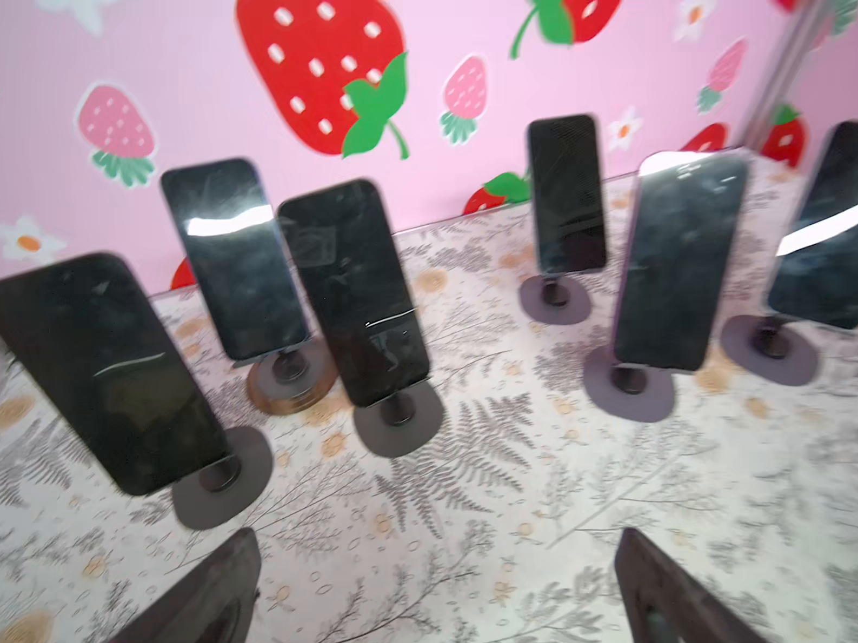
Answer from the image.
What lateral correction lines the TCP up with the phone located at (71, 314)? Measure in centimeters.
21.2 cm to the left
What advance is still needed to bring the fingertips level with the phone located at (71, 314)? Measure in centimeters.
approximately 13.6 cm
